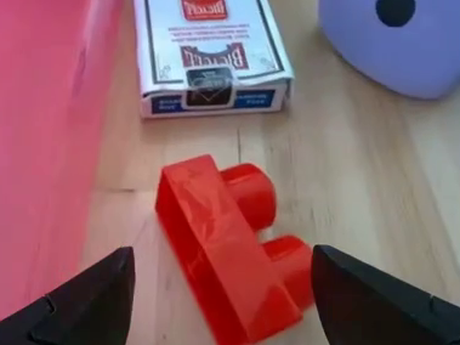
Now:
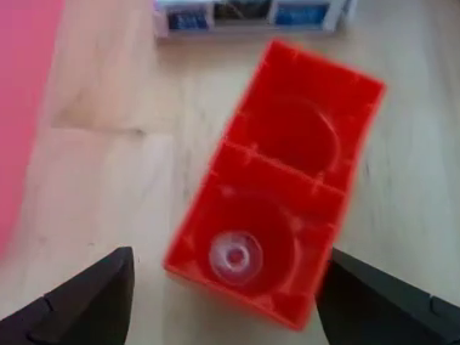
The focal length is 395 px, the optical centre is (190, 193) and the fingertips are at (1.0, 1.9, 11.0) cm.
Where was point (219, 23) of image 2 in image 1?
[191, 107]
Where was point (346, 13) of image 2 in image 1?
[288, 97]
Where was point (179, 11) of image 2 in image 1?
[160, 97]
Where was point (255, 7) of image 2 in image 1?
[218, 93]
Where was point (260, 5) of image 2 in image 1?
[222, 92]
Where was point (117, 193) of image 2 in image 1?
[113, 240]
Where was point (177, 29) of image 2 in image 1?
[158, 112]
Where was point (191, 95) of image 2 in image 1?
[171, 159]
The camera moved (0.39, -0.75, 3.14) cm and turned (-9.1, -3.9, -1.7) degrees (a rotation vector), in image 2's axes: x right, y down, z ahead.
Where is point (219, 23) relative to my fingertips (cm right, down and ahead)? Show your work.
Match in image 1: (191, 107)
Lens distortion: small, but the point shifts too little to triangulate reliably
Depth: about 13.6 cm
Right of the camera = (x - centre x) * depth / focal length = (219 - 190) * 13.6 / 395 = 1.0 cm
Down from the camera = (y - centre y) * depth / focal length = (23 - 193) * 13.6 / 395 = -5.9 cm
Offset = (right, down, depth) - fingertips = (1.0, -5.9, 13.6) - (1.0, 1.9, 11.0) = (0.0, -7.8, 2.6) cm
Between the fingers? no
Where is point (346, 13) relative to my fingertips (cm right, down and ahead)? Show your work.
Match in image 1: (288, 97)
Lens distortion: small
Without the rotation = (288, 97) rotated by (9.1, 3.9, 1.7) degrees = (327, 28)
Parallax in x = 327 - 346 = -19 px
Pixels from centre = 327 - 190 = 137 px
Depth = (focal length * move right - pixels from centre * move ahead) / parallax = (395 * 0.39 - 137 * 3.14) / (-19) = (154.05 - 430.18) / (-19) = -276.13 / (-19) = 14.5 cm
Right of the camera = (x - centre x) * depth / focal length = (346 - 190) * 14.5 / 395 = 5.7 cm
Down from the camera = (y - centre y) * depth / focal length = (13 - 193) * 14.5 / 395 = -6.6 cm
Offset = (right, down, depth) - fingertips = (5.7, -6.6, 14.5) - (1.0, 1.9, 11.0) = (4.7, -8.5, 3.5) cm
Between the fingers? no
